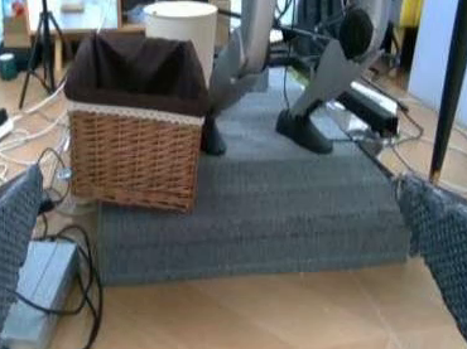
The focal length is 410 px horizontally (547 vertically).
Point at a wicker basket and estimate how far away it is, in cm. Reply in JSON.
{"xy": [134, 155], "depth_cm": 93.8}
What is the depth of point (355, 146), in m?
1.265
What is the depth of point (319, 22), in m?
2.263
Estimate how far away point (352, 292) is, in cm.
95.5
